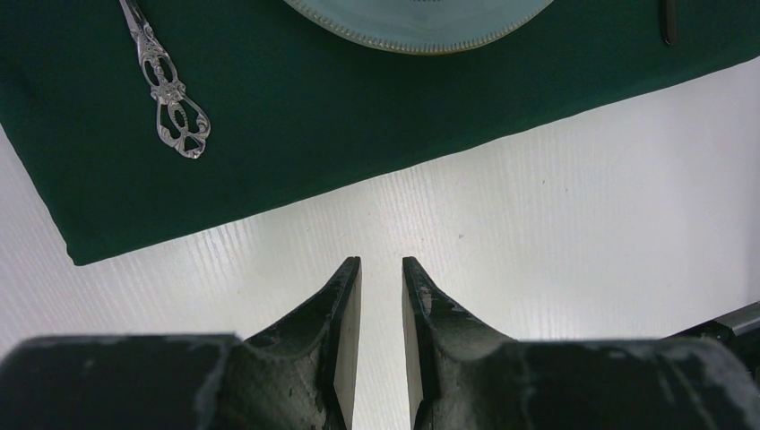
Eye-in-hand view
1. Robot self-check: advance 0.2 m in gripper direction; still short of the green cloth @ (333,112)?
No.
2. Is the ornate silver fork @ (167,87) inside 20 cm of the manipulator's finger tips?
Yes.
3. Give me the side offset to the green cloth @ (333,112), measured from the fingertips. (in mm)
27 to the left
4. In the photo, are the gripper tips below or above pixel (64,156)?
Below.
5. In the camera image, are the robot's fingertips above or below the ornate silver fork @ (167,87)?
Below.
